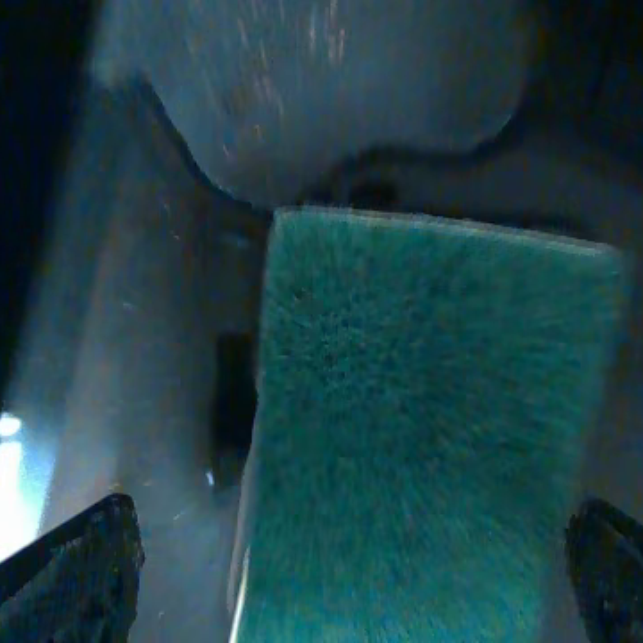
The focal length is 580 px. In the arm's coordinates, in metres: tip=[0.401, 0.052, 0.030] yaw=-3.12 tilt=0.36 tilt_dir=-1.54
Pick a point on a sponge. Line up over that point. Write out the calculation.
Sponge: pixel (433, 411)
Going straight down, the gripper lands at: (350, 524)
Error right in the image ≈ 0.013 m
Error up in the image ≈ 0.020 m
Image right, in the arm's axes = (cos(yaw), sin(yaw)) = (cos(-3.12), sin(-3.12)) = (-1.000, -0.022)
Image up, in the arm's axes = (-sin(yaw), cos(yaw)) = (0.022, -1.000)
Move = error right × image right + error up × image up = 0.013 × (-1.000, -0.022) + 0.020 × (0.022, -1.000) = (-0.013, -0.020) m
Target = tip + move = (0.401, 0.052) + (-0.013, -0.020) = (0.388, 0.032) m
Distance to move = √((-0.013)² + (-0.020)²) = 0.024 m
Already lined up (within 0.02 m)? 0.024 ≥ 0.02, so no
